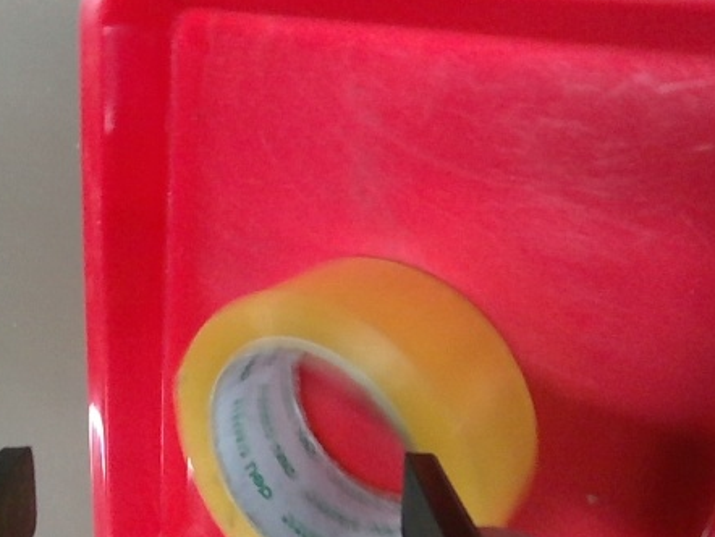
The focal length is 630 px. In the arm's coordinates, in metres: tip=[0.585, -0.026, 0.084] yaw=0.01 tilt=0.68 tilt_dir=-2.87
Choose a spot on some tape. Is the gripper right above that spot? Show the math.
Tape: at (317, 534)
Where the gripper would land: (375, 352)
Offset right in the picture ≈ 0.000 m
Offset up in the picture ≈ -0.054 m
Picture right, in the arm's axes = (cos(yaw), sin(yaw)) = (cos(0.01), sin(0.01)) = (1.000, 0.010)
Picture up, in the arm's axes = (-sin(yaw), cos(yaw)) = (-0.010, 1.000)
Move = offset right × picture right + offset up × picture up = 0.000 × (1.000, 0.010) + (-0.054) × (-0.010, 1.000) = (0.001, -0.054) m
New position = tip + move = (0.585, -0.026) + (0.001, -0.054) = (0.586, -0.080) m
Length of the move = √(0.001² + (-0.054)²) = 0.054 m
Lined up (within 0.02 m)? 0.054 ≥ 0.02, so no
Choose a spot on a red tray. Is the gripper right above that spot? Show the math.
Red tray: at (533, 118)
Where the gripper would land: (375, 352)
Offset right in the picture ≈ 0.047 m
Offset up in the picture ≈ 0.086 m
Picture right, in the arm's axes = (cos(yaw), sin(yaw)) = (cos(0.01), sin(0.01)) = (1.000, 0.010)
Picture up, in the arm's axes = (-sin(yaw), cos(yaw)) = (-0.010, 1.000)
Move = offset right × picture right + offset up × picture up = 0.047 × (1.000, 0.010) + 0.086 × (-0.010, 1.000) = (0.046, 0.086) m
New position = tip + move = (0.585, -0.026) + (0.046, 0.086) = (0.631, 0.060) m
Length of the move = √(0.046² + 0.086²) = 0.098 m
Lined up (within 0.02 m)? 0.098 ≥ 0.02, so no
